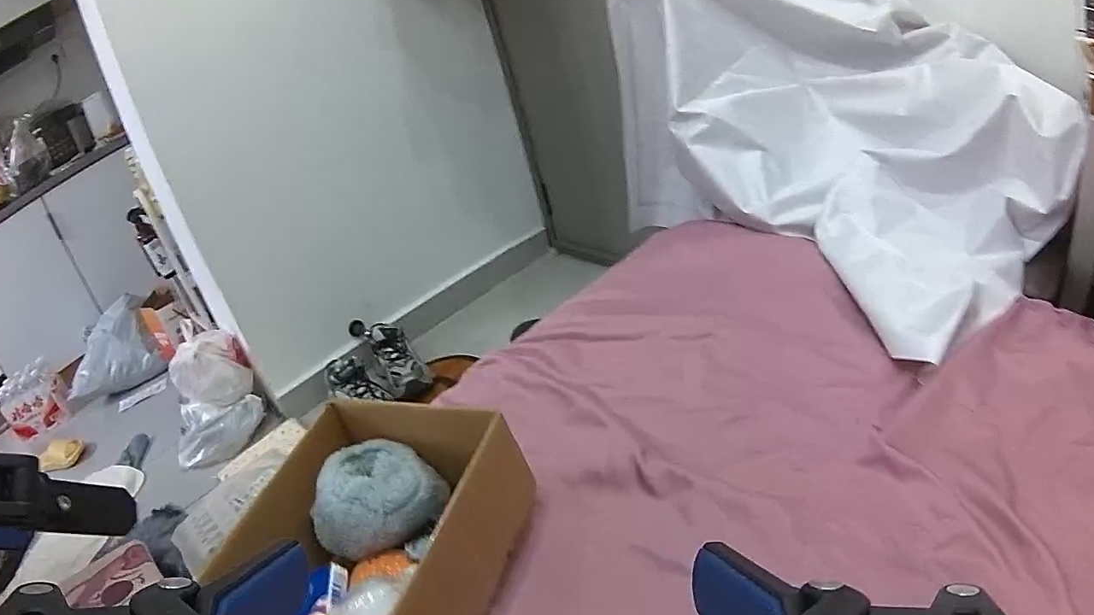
- Going by the picture, should the white plastic cover at [791, 97] be shifted right or left to make it less off-centre?
(1) right (2) left
- (2)
- Suppose a half-photo thumbnail must include the fluffy blue-grey plush. Which half, left or right, should it show?
(1) left (2) right
- (1)
